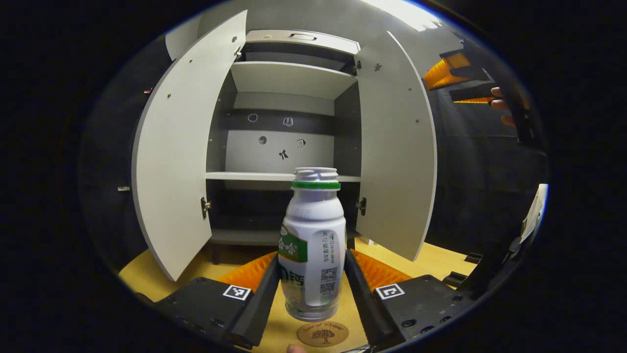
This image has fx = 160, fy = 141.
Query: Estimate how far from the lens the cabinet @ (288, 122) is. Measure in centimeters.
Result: That's 67.6 cm.
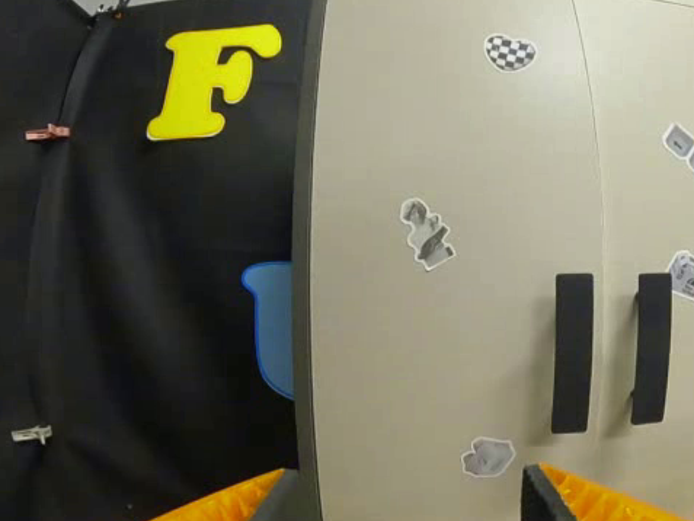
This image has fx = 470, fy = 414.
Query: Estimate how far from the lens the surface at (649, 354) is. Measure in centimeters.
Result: That's 29.1 cm.
